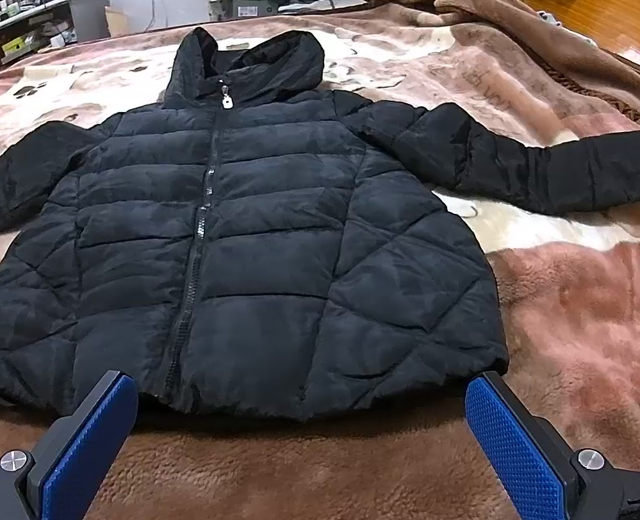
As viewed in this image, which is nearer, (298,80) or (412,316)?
(412,316)

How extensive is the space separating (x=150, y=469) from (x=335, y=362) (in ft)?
0.482

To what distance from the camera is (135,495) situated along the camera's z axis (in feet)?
0.675

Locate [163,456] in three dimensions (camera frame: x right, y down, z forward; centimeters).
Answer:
(-10.4, 13.3, 22.9)

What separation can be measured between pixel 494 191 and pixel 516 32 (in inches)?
21.23

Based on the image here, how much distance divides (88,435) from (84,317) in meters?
0.275

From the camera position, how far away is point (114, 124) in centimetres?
53.7

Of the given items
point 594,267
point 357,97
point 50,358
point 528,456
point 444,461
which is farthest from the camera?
point 357,97

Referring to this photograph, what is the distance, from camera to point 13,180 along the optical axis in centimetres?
44.4

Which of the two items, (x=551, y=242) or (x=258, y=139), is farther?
(x=258, y=139)

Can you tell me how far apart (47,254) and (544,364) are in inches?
19.12

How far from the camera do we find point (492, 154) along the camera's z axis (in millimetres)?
471

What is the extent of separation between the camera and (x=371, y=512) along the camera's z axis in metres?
0.204

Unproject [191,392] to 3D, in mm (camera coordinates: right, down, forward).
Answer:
(-81, 85, 235)

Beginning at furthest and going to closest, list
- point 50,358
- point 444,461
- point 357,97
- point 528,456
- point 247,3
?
point 247,3 > point 357,97 > point 50,358 > point 444,461 > point 528,456

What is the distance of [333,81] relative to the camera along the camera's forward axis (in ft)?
2.330

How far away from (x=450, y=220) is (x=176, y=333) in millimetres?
256

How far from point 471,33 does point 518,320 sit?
2.473 ft

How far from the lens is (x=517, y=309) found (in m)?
0.332

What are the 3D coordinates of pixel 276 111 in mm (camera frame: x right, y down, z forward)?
(-61, -215, 546)

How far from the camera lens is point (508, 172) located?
459mm

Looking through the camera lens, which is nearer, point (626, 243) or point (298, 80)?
point (626, 243)

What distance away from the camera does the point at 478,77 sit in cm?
67.5
